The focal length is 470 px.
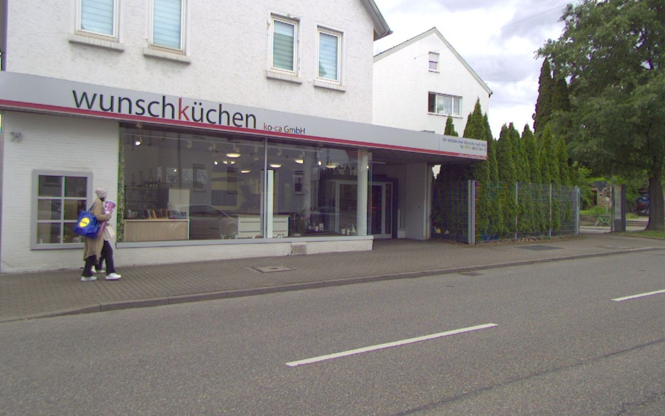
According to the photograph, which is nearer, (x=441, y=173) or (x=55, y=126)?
(x=55, y=126)

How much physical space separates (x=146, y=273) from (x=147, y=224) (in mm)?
2149

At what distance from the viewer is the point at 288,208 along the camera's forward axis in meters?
16.2

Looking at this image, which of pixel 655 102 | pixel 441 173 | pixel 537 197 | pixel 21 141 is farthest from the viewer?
pixel 655 102

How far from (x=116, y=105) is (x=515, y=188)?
1434 cm

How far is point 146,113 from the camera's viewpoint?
368 inches

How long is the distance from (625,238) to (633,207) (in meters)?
40.1

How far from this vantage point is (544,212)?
1930 centimetres

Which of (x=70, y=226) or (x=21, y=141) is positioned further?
(x=21, y=141)

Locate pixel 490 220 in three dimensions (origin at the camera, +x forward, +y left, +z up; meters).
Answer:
(17.03, -5.58, -0.42)

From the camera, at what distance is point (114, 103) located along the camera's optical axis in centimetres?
894

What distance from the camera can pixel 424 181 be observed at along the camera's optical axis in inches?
705

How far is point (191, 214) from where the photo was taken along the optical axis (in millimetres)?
15707

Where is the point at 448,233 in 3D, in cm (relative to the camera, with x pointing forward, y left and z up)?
(1714, -415, -89)

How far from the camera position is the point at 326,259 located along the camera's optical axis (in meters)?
11.1

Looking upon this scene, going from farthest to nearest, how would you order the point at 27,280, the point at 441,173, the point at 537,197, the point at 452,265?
the point at 537,197 > the point at 441,173 > the point at 452,265 > the point at 27,280

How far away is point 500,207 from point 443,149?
4.12 metres

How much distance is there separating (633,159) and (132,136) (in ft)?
79.3

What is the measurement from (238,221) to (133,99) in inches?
184

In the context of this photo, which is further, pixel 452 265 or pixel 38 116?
pixel 452 265

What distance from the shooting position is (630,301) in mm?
7468

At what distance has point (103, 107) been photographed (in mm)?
8774

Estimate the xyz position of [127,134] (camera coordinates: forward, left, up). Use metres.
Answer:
(13.09, 5.97, 2.04)
